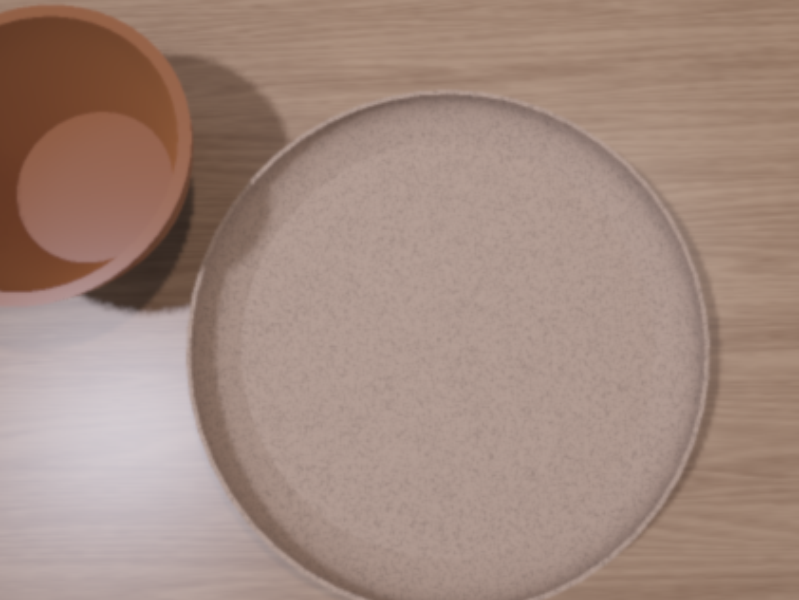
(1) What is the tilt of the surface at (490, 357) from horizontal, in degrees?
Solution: 0 deg
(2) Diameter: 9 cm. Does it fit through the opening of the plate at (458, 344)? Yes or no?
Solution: yes
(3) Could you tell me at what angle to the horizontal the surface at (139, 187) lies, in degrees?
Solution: 0 deg
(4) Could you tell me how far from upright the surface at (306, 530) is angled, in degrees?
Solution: 53 deg
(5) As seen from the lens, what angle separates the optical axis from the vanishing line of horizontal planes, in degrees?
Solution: 82 deg
